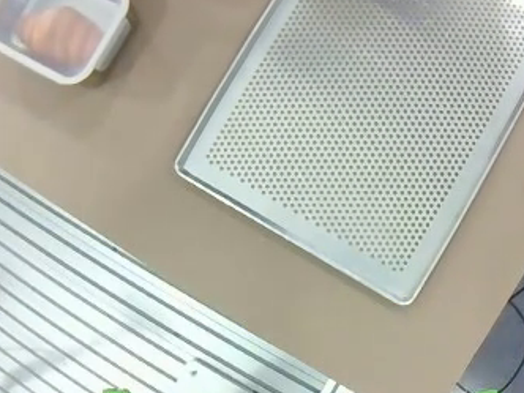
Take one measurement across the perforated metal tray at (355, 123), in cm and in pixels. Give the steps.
Physical size: about 30.8 cm
Opposite edges: (259, 24), (493, 160)
Size in pixels = sqrt((493 - 259)^2 + (160 - 24)^2) = 271 px
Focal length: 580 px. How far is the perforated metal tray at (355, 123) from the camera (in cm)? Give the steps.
Depth = focal length * physical size / size in pixels = 580 * 30.8 / 271 = 65.9 cm
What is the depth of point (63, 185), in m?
0.66
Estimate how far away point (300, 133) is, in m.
0.63
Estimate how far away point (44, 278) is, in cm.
80.7
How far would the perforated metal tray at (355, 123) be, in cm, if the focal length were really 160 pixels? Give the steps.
Depth = focal length * physical size / size in pixels = 160 * 30.8 / 271 = 18.2 cm
